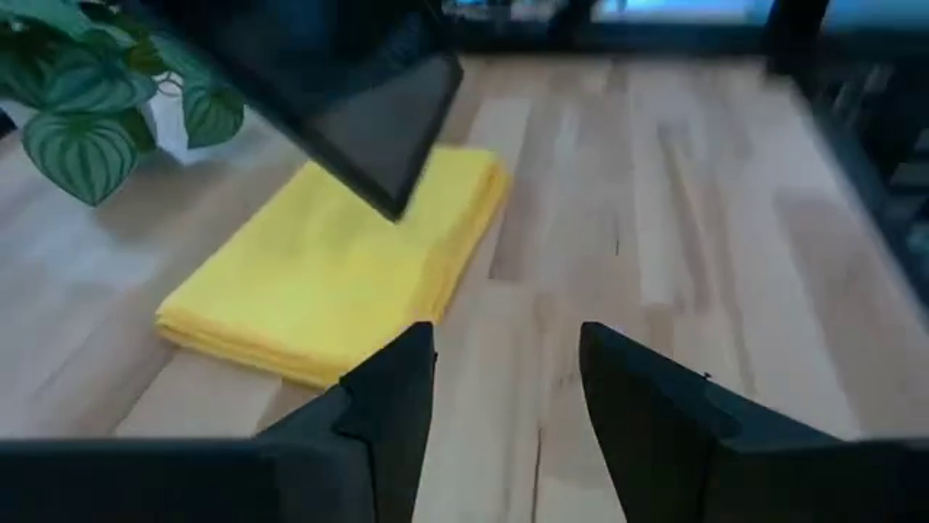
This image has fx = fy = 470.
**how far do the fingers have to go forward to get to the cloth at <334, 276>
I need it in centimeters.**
about 15.7 cm

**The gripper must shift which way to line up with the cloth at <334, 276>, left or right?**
left

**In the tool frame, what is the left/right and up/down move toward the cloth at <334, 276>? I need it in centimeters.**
8.8 cm left, 4.3 cm down

